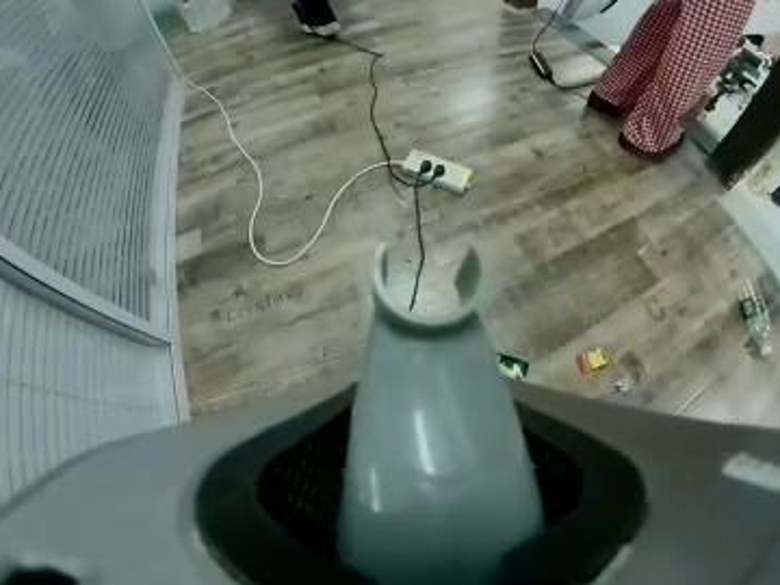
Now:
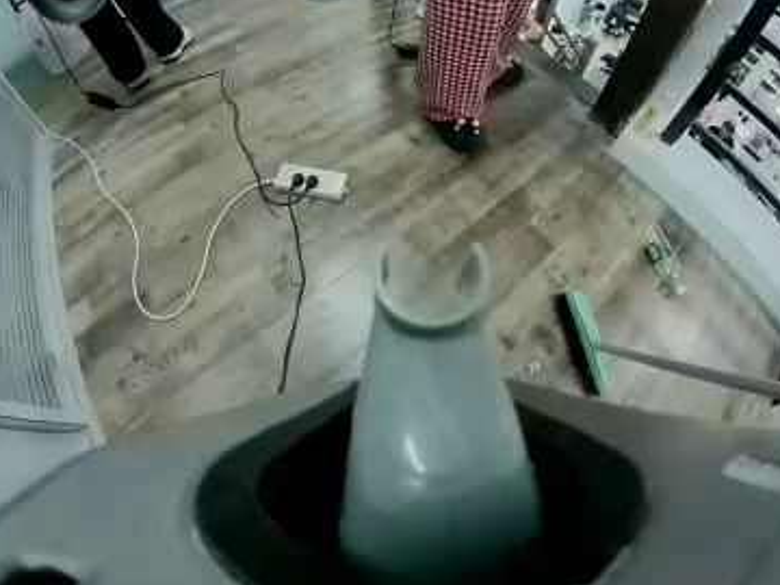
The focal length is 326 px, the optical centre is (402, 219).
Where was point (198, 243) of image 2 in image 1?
[321, 203]
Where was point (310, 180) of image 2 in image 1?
[438, 169]
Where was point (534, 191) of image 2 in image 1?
[645, 224]
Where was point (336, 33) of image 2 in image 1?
[470, 41]
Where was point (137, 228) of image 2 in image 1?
[263, 178]
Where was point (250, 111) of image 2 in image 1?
[385, 97]
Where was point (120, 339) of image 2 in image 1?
[225, 273]
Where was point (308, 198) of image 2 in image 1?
[433, 185]
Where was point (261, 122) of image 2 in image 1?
[393, 109]
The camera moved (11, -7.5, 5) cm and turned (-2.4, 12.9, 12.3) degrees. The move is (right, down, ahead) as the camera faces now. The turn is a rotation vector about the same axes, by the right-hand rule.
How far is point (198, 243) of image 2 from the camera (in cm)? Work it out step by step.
Match in image 1: (321, 203)
Lens distortion: too large to triangulate
Depth by eye: about 81.2 cm
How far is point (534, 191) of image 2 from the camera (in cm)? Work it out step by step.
Match in image 1: (645, 224)
Lens distortion: too large to triangulate
Depth by eye: about 94.0 cm
